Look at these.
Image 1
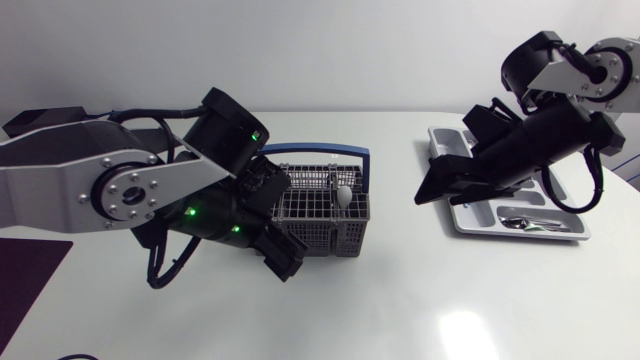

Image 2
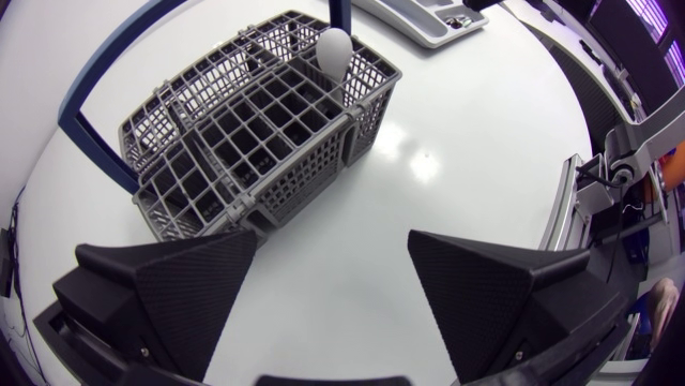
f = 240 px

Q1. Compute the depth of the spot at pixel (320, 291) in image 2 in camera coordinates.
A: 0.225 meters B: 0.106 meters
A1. A

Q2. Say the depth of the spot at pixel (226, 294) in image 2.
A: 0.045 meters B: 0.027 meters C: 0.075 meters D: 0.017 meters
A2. C

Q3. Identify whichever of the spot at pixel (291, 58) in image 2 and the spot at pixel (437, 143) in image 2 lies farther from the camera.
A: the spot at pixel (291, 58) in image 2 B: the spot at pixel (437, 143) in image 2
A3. B

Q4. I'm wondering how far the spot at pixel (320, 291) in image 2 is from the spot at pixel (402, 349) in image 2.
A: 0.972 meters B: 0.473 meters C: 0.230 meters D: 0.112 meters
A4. D

